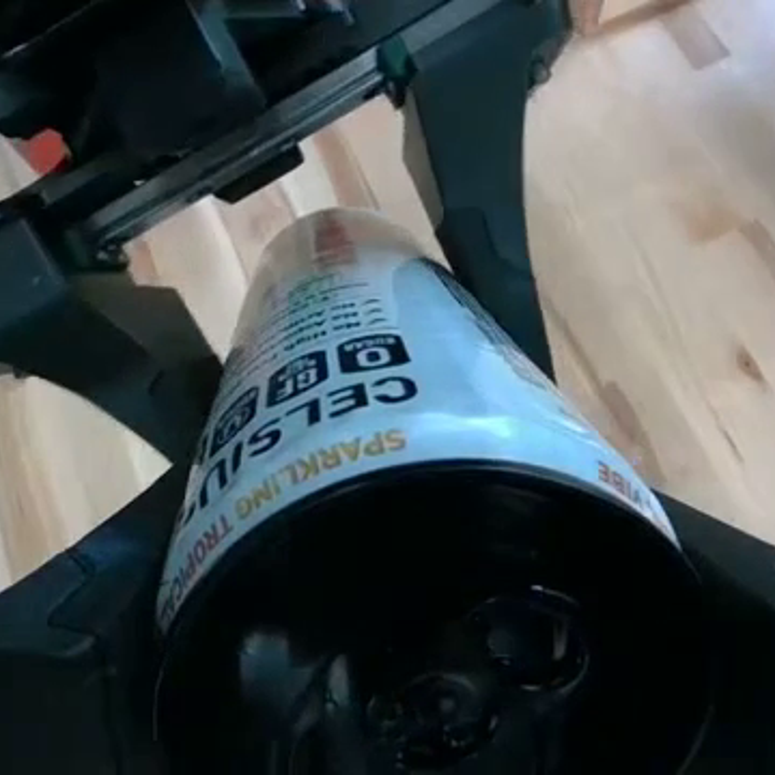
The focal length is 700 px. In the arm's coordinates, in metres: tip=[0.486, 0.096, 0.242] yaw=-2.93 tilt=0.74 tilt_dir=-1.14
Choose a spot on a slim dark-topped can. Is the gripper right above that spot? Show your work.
Slim dark-topped can: pixel (431, 616)
Spot straight below the gripper: (419, 499)
Offset right in the image ≈ 0.004 m
Offset up in the image ≈ -0.019 m
Image right, in the arm's axes = (cos(yaw), sin(yaw)) = (cos(-2.93), sin(-2.93)) = (-0.978, -0.210)
Image up, in the arm's axes = (-sin(yaw), cos(yaw)) = (0.210, -0.978)
Move = offset right × image right + offset up × image up = 0.004 × (-0.978, -0.210) + (-0.019) × (0.210, -0.978) = (-0.008, 0.018) m
New position = tip + move = (0.486, 0.096) + (-0.008, 0.018) = (0.478, 0.114) m
Distance to move = √((-0.008)² + 0.018²) = 0.01970 m
Lined up (within 0.02 m)? 0.01970 < 0.02, so yes
